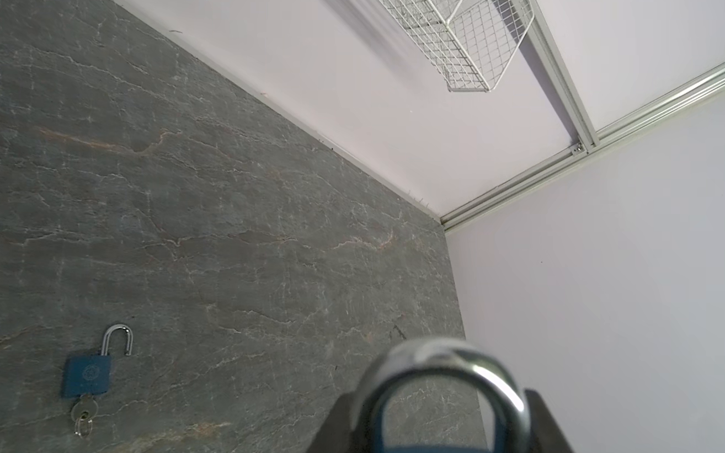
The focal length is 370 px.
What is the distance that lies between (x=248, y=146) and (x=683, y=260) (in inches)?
29.35

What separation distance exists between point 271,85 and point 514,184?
0.57 metres

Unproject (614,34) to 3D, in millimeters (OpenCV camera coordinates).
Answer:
(410, -294, 528)

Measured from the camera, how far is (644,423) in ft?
1.85

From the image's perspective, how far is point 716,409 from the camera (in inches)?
19.94

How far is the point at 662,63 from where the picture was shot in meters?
0.58

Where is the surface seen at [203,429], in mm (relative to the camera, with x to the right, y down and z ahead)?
(-132, 163, 362)

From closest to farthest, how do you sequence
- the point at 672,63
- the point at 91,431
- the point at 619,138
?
the point at 91,431
the point at 672,63
the point at 619,138

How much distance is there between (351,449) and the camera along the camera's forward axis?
79 millimetres

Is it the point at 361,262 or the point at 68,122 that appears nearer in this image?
the point at 68,122

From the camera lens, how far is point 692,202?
1.952ft

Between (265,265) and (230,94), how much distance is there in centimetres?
23.3

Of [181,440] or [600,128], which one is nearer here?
[181,440]

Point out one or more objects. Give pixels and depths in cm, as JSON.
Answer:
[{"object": "grey marble table", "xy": [123, 166], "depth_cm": 40.2}, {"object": "shackle", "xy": [516, 411], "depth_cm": 6.8}]

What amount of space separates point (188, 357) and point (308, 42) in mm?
411

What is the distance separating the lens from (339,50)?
0.57 meters

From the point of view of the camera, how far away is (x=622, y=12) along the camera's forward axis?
19.65 inches

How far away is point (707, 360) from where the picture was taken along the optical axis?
529 millimetres
